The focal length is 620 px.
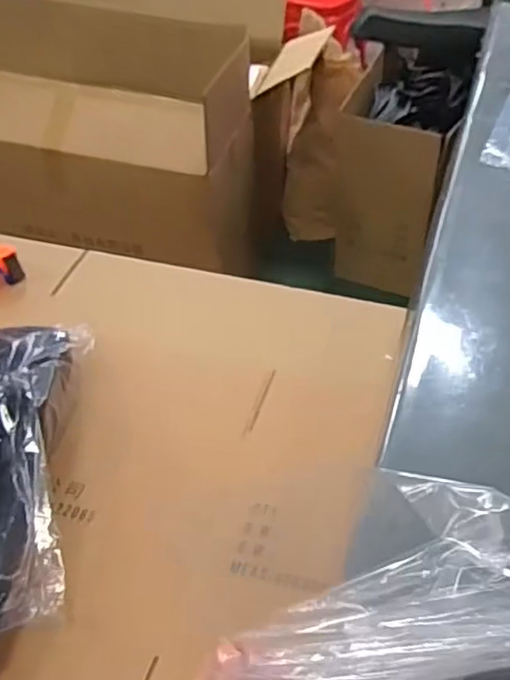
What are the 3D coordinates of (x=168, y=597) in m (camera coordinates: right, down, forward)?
(-0.119, 0.353, 0.806)

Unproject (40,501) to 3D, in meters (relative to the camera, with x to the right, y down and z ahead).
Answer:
(-0.290, 0.225, 0.853)

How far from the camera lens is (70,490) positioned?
0.945 metres

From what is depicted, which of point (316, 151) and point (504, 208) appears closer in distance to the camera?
point (504, 208)

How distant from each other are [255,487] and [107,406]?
300mm

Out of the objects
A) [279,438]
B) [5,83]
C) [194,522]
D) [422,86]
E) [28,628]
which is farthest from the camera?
[422,86]

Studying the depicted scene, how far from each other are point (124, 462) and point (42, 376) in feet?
0.559

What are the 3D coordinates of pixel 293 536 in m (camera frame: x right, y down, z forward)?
(0.055, 0.290, 0.869)

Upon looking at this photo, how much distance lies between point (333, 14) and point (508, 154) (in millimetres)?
1543

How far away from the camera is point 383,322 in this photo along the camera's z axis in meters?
1.188

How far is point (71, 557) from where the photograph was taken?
85.3cm

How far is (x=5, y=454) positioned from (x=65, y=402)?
0.545 ft

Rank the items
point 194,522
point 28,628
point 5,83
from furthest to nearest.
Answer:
1. point 5,83
2. point 194,522
3. point 28,628

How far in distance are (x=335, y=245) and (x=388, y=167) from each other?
0.277 meters

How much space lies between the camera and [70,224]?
184.2 centimetres

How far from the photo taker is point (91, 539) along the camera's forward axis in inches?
34.78

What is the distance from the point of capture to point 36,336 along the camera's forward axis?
1060 millimetres

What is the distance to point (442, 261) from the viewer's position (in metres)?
0.946

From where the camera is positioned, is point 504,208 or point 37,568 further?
point 504,208

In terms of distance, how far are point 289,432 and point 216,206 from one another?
88.9 cm

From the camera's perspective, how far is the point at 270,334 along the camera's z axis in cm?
122.5

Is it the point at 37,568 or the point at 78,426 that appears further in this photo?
the point at 78,426

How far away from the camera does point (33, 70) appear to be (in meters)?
1.921
